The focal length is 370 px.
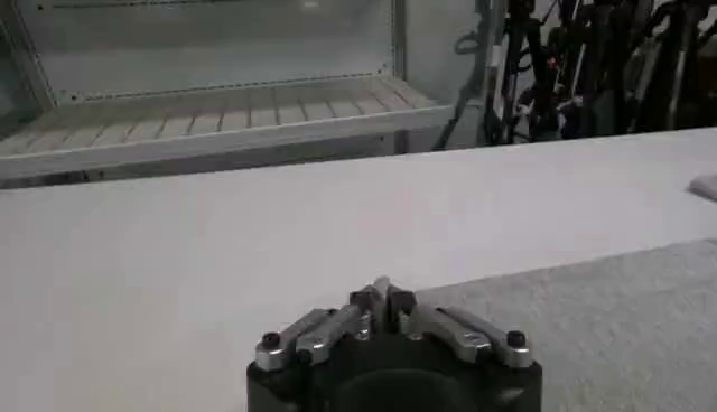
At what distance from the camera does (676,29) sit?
102.7 cm

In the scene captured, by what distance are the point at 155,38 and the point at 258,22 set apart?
0.840 feet

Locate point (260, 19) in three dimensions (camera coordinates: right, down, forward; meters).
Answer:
(-0.256, -0.495, 0.951)

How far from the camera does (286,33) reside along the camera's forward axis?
983 millimetres

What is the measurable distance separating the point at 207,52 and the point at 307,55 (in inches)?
10.17

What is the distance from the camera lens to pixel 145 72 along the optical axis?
93.0cm

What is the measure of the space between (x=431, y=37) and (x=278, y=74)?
0.466 meters

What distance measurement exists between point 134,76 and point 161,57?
82mm

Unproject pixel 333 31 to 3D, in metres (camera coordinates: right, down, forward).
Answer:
(-0.072, -0.491, 1.011)

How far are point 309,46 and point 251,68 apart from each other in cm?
17.0

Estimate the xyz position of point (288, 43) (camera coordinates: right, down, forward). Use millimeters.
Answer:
(-193, -455, 998)

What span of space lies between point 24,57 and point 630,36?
1612mm

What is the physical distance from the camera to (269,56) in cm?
98.7

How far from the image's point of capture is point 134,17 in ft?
2.884

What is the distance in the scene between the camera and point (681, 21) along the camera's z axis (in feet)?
3.315

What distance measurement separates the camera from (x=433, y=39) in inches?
43.13

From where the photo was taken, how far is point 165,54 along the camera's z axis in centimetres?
93.5

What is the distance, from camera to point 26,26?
2.734 feet
